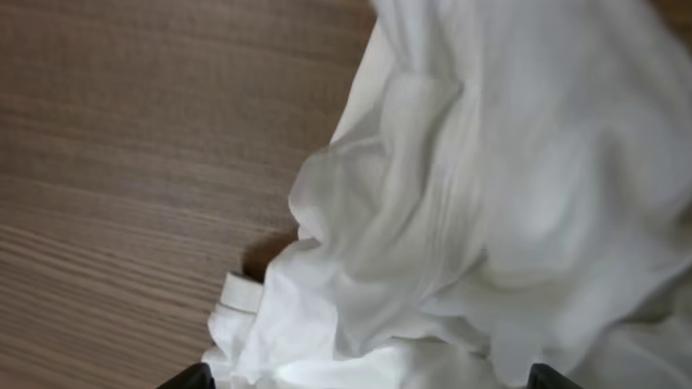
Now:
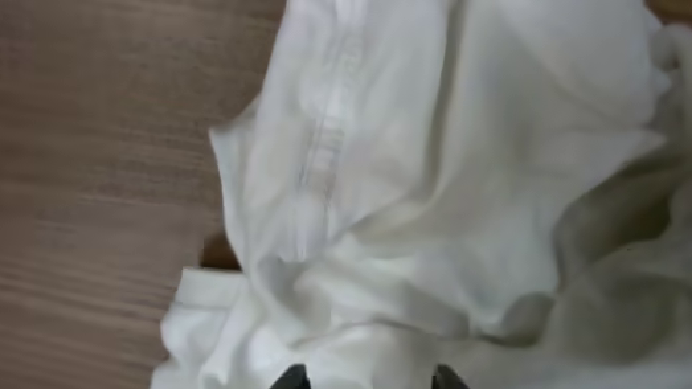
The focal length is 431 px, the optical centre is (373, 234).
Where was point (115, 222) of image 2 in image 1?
[170, 228]
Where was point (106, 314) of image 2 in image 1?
[163, 302]
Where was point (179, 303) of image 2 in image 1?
[222, 305]
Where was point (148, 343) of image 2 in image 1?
[197, 328]
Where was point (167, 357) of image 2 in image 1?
[213, 345]
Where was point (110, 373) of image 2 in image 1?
[166, 350]
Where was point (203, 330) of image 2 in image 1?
[244, 331]
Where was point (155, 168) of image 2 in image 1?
[204, 184]
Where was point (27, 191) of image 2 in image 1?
[96, 196]
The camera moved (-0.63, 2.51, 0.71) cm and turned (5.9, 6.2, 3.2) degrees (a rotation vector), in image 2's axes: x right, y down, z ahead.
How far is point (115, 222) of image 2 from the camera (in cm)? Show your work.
In image 1: (170, 228)
Lens distortion: small
Without the rotation = (170, 228) rotated by (-5.9, -6.2, -3.2) degrees = (110, 287)
Disparity in y = 287 − 222 = 65 px
Pixels from centre = 287 − 234 = 53 px
Depth = (focal length × move down − pixels from centre × move ahead) / disparity = (431 × 2.51 − 53 × 0.71) / 65 = (1081.81 − 37.63) / 65 = 1044.18 / 65 = 16.1 cm
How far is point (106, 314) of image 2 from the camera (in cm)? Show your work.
In image 1: (163, 302)
Lens distortion: small
Without the rotation = (163, 302) rotated by (-5.9, -6.2, -3.2) degrees = (102, 368)
Disparity in y = 368 − 314 = 54 px
Pixels from centre = 368 − 234 = 134 px
Depth = (focal length × move down − pixels from centre × move ahead) / disparity = (431 × 2.51 − 134 × 0.71) / 54 = (1081.81 − 95.14) / 54 = 986.67 / 54 = 18.3 cm
